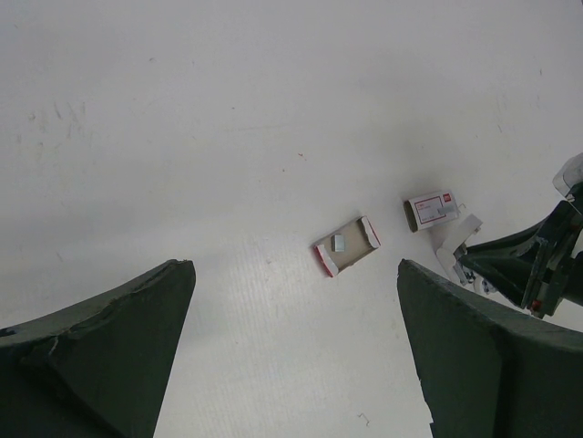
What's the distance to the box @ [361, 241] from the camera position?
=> around 15.9 inches
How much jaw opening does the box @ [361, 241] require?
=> around 1.6 inches
